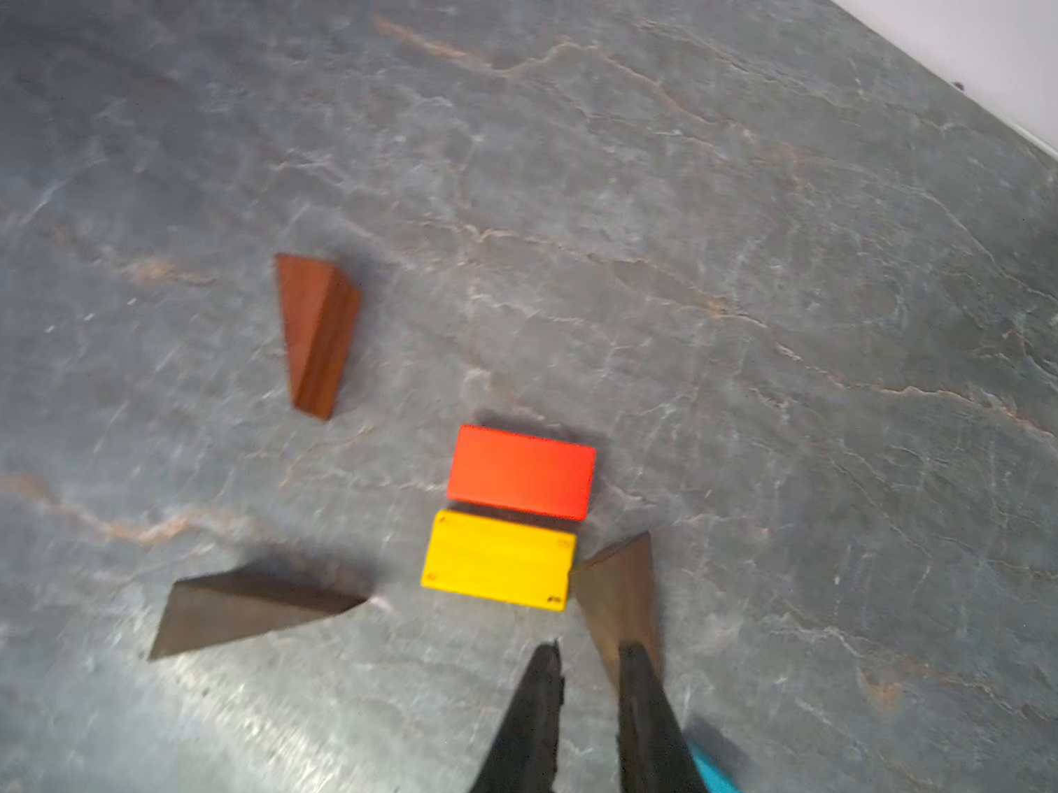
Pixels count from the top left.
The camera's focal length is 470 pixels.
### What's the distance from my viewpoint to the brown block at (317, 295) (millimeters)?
195 millimeters

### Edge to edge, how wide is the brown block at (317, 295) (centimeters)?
2.9 centimeters

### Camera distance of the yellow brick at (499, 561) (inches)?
7.6 inches

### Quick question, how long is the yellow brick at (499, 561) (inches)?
2.3 inches

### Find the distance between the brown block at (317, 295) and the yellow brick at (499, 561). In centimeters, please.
12.7 centimeters

